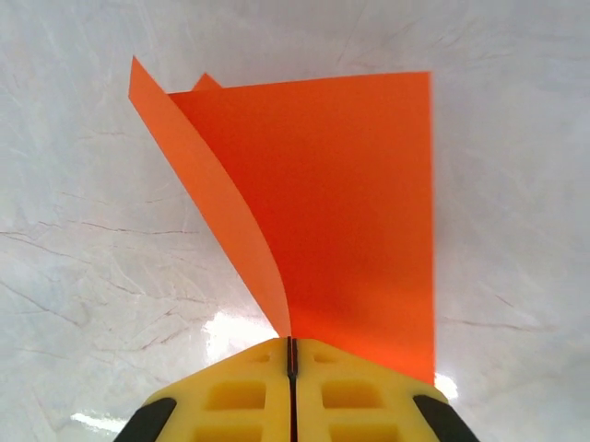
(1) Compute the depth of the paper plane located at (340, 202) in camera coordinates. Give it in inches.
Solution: 4.8 inches
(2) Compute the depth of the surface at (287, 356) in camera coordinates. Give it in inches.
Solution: 3.1 inches
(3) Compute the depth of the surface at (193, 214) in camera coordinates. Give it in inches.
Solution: 5.1 inches
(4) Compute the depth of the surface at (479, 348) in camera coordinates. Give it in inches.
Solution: 5.0 inches
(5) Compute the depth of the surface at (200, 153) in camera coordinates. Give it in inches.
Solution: 4.9 inches
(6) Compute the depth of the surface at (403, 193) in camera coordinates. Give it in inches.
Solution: 4.7 inches
